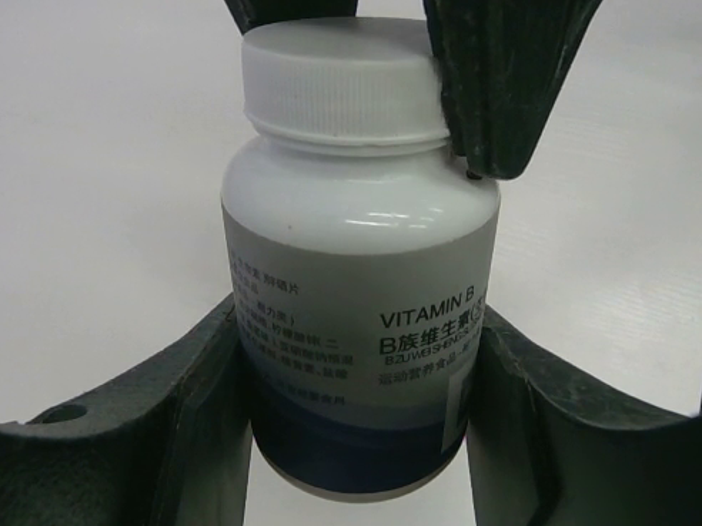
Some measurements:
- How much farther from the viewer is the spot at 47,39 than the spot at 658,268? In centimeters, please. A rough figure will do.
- 14 cm.
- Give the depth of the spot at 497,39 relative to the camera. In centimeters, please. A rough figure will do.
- 7 cm.
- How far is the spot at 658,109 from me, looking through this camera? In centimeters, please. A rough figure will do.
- 40 cm.
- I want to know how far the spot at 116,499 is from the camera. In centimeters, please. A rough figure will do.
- 6 cm.
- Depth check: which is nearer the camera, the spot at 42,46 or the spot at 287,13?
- The spot at 287,13.
